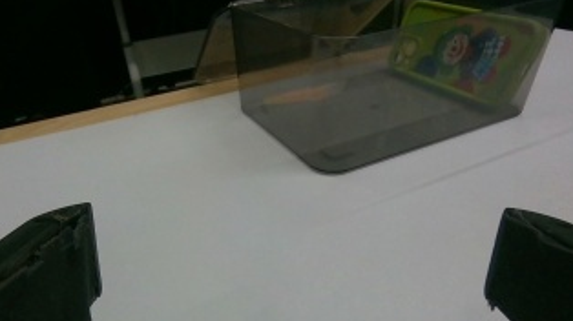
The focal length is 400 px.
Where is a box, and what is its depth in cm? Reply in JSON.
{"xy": [380, 81], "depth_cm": 26.6}
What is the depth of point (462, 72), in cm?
29.6
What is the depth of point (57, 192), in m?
0.302
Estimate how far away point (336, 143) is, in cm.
28.1
